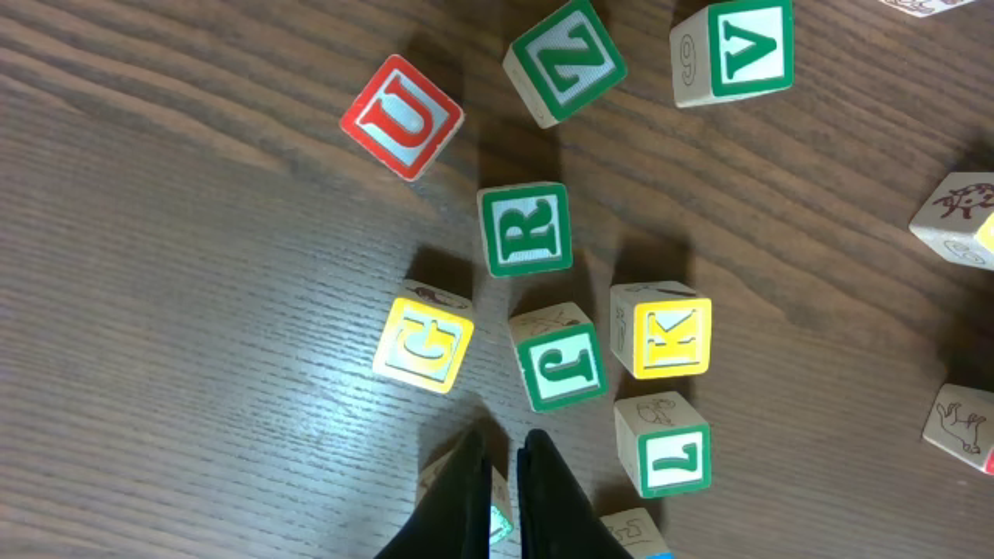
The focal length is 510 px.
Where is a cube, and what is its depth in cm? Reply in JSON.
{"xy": [660, 427], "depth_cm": 20.0}
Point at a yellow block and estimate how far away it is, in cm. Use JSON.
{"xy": [671, 320], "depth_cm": 18.7}
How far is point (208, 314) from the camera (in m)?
0.202
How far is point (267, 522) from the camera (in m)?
0.224
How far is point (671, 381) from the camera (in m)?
0.227
